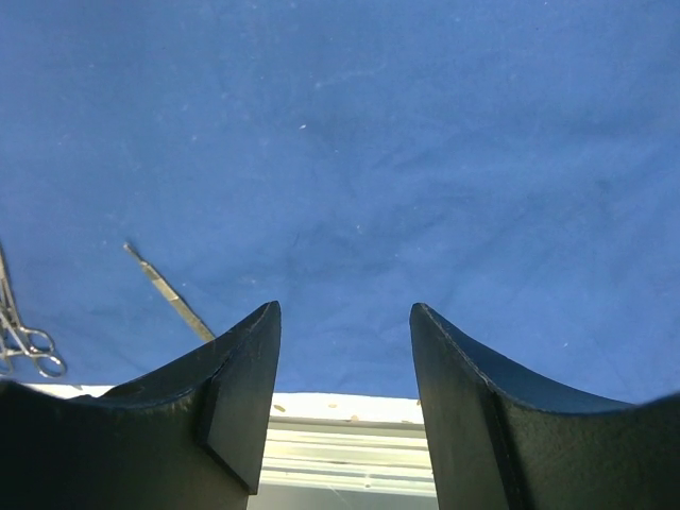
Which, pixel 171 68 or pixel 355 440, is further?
pixel 355 440

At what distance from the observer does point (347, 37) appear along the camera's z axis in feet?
0.70

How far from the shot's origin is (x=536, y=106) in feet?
0.72

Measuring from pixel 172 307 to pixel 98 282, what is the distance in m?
0.06

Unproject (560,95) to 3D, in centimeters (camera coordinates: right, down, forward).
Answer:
(11.0, -8.6, 21.5)

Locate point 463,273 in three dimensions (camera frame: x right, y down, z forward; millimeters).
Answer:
(77, 8, 279)

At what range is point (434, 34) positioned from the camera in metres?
0.21

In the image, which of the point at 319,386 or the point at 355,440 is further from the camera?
the point at 355,440

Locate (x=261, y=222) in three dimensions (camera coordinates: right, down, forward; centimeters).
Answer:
(-5.6, -2.6, 27.3)

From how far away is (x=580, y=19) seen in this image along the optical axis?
197 mm

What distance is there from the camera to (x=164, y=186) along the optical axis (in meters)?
0.27

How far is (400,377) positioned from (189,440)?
0.29 m

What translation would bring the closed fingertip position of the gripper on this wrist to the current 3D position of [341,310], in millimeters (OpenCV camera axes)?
(-4, 18, 161)

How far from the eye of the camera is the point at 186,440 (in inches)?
2.51

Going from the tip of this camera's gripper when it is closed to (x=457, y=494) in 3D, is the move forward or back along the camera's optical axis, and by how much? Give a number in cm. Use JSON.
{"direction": "back", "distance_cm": 6.2}

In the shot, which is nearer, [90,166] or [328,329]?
[90,166]

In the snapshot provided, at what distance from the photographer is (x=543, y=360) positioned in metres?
0.31

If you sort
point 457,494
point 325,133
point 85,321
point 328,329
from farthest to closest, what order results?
point 85,321
point 328,329
point 325,133
point 457,494

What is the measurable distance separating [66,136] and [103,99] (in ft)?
0.13

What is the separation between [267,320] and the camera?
0.405 ft

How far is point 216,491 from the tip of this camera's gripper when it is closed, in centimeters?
7.9

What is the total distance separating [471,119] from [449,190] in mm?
41

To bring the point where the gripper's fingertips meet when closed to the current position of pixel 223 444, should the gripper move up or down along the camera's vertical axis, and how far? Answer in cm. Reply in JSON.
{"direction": "down", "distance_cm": 1.8}

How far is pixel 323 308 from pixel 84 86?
0.679ft

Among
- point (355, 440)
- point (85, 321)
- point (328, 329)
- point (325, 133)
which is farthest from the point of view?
point (355, 440)

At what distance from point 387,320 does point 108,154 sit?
0.22 m

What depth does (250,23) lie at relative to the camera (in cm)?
21.7
